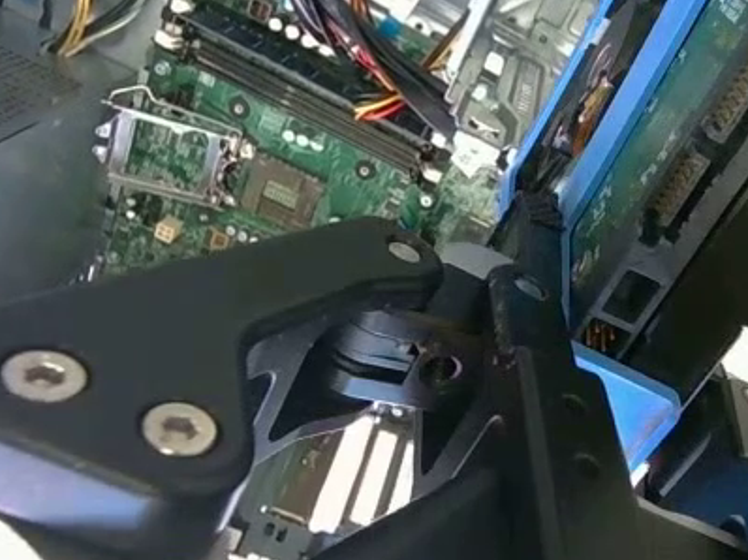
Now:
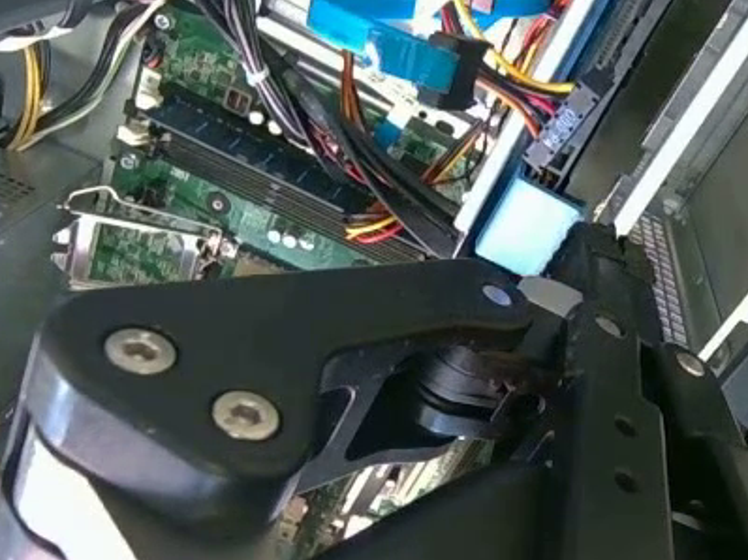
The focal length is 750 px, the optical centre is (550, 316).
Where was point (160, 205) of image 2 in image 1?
[189, 108]
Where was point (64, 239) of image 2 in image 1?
[106, 133]
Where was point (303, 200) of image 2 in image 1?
[316, 94]
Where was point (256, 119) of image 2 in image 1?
[275, 25]
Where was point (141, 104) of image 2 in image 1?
[177, 8]
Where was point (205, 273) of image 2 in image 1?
[225, 173]
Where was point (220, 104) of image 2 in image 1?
[244, 14]
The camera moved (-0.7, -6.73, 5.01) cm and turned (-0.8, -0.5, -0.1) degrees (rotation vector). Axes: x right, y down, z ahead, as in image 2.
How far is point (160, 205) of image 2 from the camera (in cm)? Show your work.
In image 1: (189, 108)
Lens distortion: small
Without the rotation = (189, 108) rotated by (0.8, 0.5, 0.1) degrees = (196, 97)
Parallax in y = 97 - 205 = -108 px
Pixels from centre = 97 - 316 = -219 px
Depth = (focal length * move down - pixels from centre * move ahead) / parallax = (750 * (-6.73) - (-219) * 5.01) / (-108) = (-5047.5 - (-1097.19)) / (-108) = -3950.31 / (-108) = 36.6 cm
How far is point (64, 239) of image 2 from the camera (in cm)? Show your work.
In image 1: (106, 133)
Lens distortion: small
Without the rotation = (106, 133) rotated by (0.8, 0.5, 0.1) degrees = (114, 122)
Parallax in y = 122 - 239 = -117 px
Pixels from centre = 122 - 316 = -194 px
Depth = (focal length * move down - pixels from centre * move ahead) / parallax = (750 * (-6.73) - (-194) * 5.01) / (-117) = (-5047.5 - (-971.94)) / (-117) = -4075.56 / (-117) = 34.8 cm
